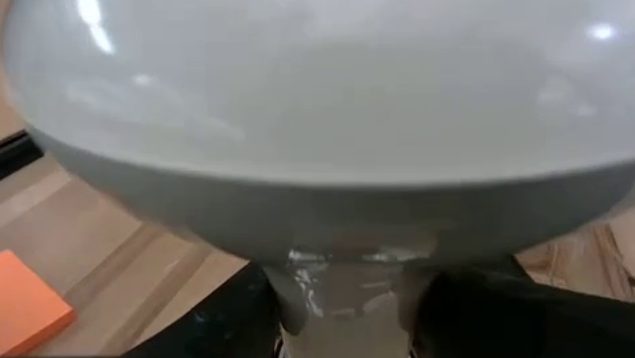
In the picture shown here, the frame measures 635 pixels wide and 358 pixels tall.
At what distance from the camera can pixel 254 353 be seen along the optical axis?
6.8cm

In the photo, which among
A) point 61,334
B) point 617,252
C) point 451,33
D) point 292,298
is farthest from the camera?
point 617,252

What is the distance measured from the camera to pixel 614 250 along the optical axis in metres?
0.29

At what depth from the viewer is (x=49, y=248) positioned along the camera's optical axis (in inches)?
10.13

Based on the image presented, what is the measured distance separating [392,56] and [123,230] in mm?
268

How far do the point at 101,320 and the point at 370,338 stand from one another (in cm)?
18.4

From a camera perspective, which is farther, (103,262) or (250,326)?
(103,262)

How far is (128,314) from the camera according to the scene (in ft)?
0.72

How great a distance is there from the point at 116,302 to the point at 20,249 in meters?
0.08

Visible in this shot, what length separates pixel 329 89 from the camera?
0.05 meters

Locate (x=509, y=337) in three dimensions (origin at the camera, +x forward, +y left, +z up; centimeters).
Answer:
(6.4, -2.9, -2.4)

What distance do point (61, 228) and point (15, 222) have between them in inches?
1.32

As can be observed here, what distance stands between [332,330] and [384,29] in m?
0.06

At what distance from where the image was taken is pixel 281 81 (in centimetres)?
5.1

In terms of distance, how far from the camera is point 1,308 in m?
0.21

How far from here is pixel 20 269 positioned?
9.12 inches

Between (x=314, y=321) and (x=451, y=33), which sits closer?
(x=451, y=33)

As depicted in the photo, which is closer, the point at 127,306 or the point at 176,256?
the point at 127,306

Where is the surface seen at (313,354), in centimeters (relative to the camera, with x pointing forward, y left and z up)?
(8.9, 0.1, -3.7)

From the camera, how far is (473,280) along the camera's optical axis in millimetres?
80

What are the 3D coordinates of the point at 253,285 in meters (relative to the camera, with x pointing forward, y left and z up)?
(0.082, 0.012, -0.021)

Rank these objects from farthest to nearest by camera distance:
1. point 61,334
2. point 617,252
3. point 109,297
point 617,252, point 109,297, point 61,334
